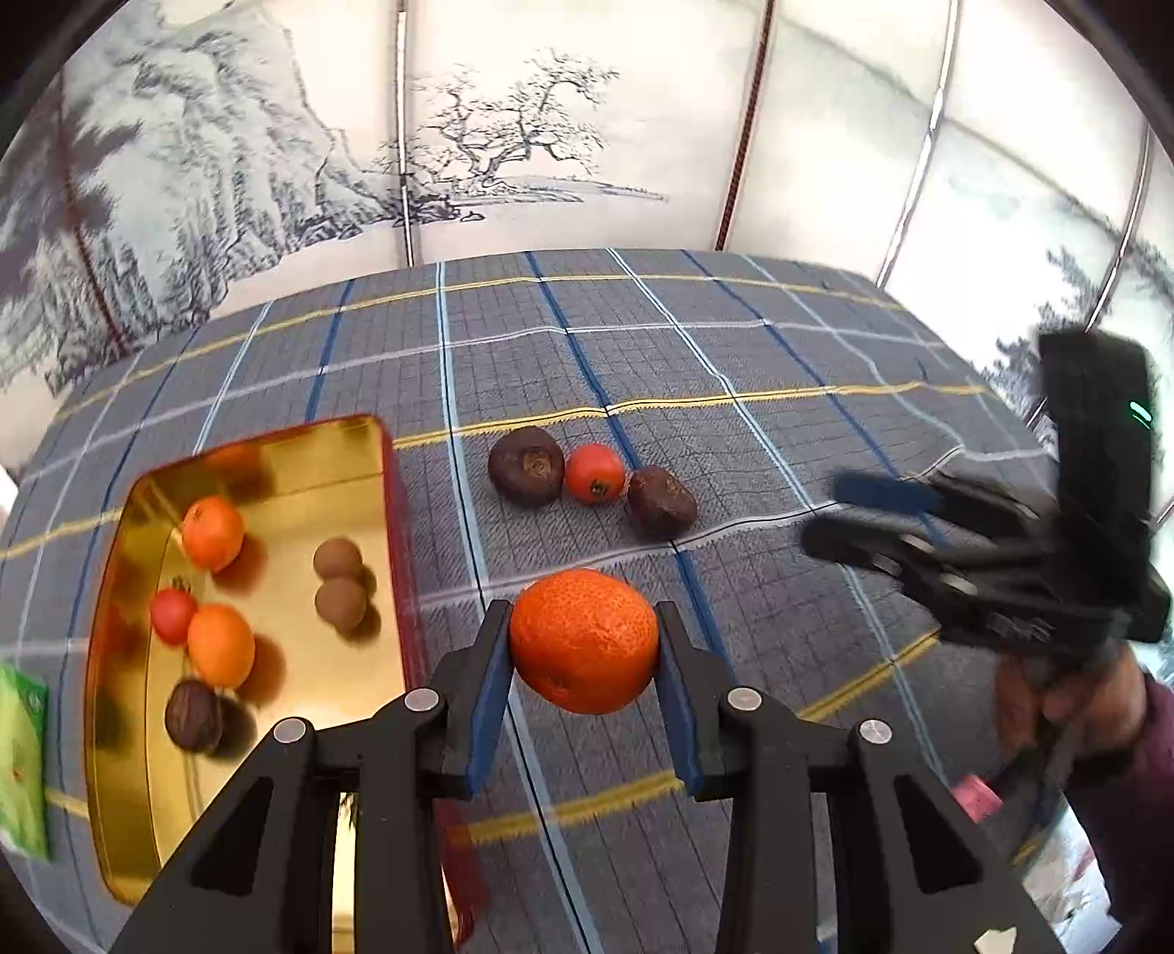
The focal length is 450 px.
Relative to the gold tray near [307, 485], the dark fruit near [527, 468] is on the right in the image.
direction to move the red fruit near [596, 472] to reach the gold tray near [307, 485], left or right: left
